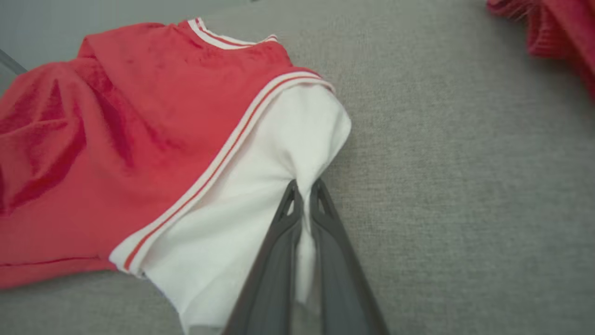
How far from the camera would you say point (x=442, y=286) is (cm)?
9.0 centimeters.

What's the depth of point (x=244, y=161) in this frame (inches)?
4.8 inches.

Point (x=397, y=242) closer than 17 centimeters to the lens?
Yep.

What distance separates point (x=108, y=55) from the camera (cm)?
20.2 centimeters.

